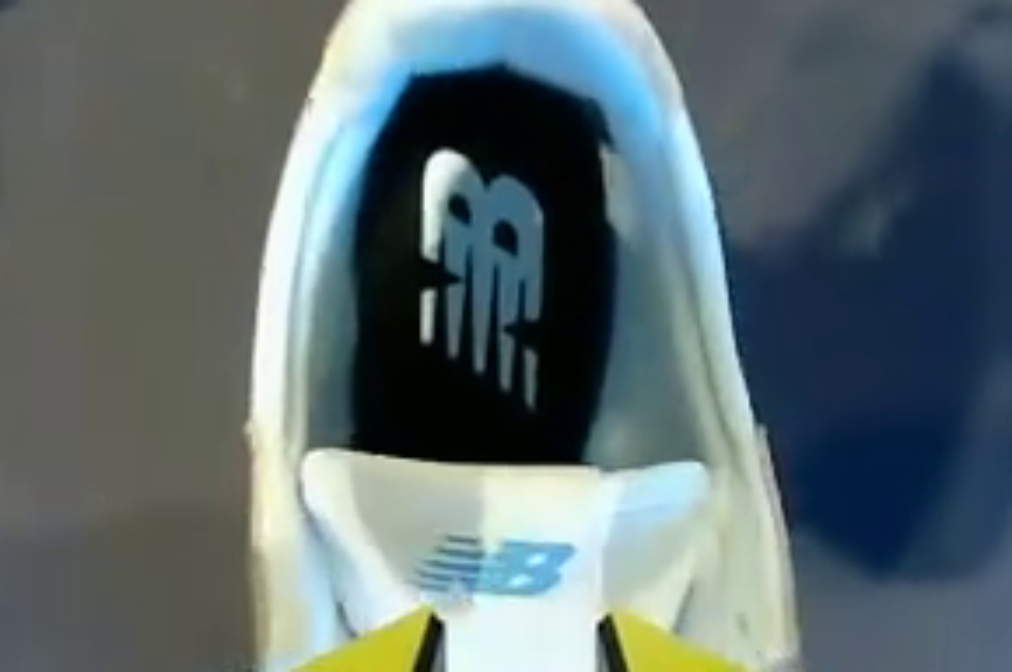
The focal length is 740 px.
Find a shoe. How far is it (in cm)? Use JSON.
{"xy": [502, 425], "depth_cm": 17.7}
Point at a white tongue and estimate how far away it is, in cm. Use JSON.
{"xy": [520, 551], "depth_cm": 11.1}
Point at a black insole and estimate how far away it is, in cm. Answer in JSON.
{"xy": [481, 236], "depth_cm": 16.9}
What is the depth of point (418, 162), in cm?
16.3
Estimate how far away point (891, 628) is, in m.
0.231
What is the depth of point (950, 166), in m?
0.215
